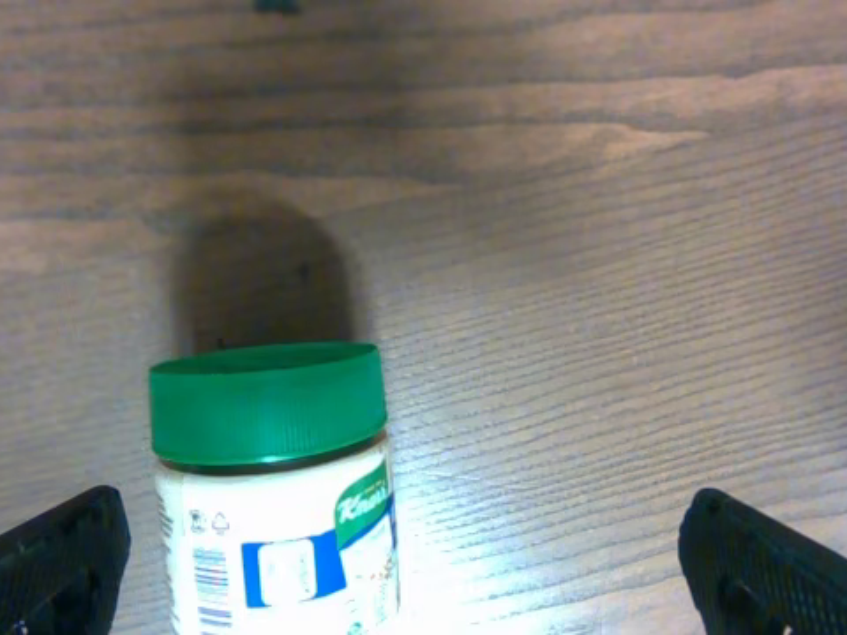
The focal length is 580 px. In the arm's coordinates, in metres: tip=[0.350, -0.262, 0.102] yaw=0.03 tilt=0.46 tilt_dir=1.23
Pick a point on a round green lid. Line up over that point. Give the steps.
Round green lid: at (263, 404)
Spot straight below the gripper: (361, 447)
Offset right in the image ≈ -0.024 m
Offset up in the image ≈ 0.012 m
Image right, in the arm's axes = (cos(yaw), sin(yaw)) = (cos(0.03), sin(0.03)) = (1.000, 0.030)
Image up, in the arm's axes = (-sin(yaw), cos(yaw)) = (-0.030, 1.000)
Move = offset right × image right + offset up × image up = -0.024 × (1.000, 0.030) + 0.012 × (-0.030, 1.000) = (-0.024, 0.011) m
Goal = tip + move = (0.350, -0.262) + (-0.024, 0.011) = (0.326, -0.251) m
Distance to move = √((-0.024)² + 0.011²) = 0.026 m
Lined up before the move (within 0.02 m)? 0.026 ≥ 0.02, so no
